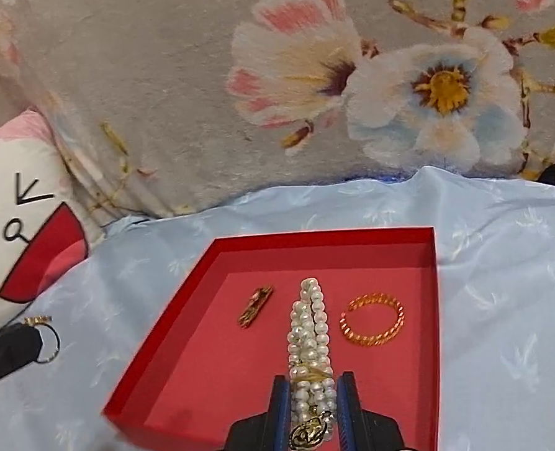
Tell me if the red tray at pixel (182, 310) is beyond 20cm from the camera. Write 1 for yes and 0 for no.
1

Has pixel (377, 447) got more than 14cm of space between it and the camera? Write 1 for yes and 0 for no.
0

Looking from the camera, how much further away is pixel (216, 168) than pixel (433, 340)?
About 28.5cm.

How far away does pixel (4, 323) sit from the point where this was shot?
About 50.2cm.

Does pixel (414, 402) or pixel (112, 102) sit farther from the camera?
Pixel (112, 102).

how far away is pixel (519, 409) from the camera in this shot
About 21.3cm.

